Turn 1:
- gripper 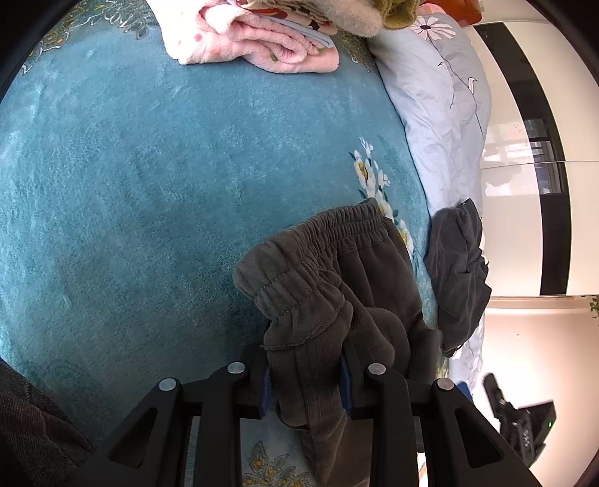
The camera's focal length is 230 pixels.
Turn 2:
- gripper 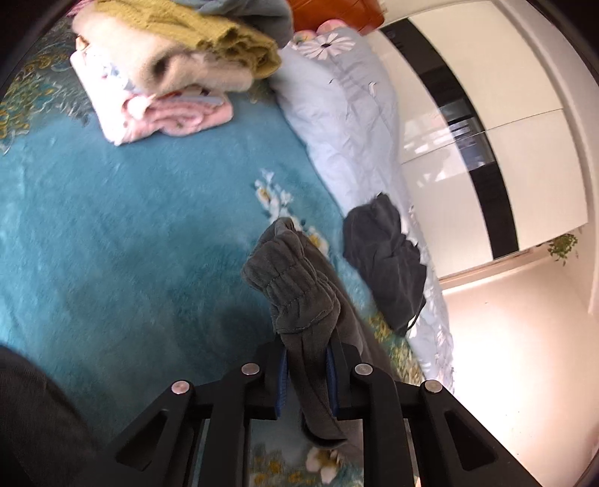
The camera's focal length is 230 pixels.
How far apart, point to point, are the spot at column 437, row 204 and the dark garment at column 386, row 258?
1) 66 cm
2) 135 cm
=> 2
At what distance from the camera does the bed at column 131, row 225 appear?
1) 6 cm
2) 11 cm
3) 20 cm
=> 3
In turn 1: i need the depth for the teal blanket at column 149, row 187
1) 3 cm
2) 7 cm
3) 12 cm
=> 3
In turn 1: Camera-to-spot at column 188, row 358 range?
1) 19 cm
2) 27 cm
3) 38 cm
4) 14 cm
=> 4
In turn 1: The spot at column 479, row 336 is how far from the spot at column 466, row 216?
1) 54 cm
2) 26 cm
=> 1
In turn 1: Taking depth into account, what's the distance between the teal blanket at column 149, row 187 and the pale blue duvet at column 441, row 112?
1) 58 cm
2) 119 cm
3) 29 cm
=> 1
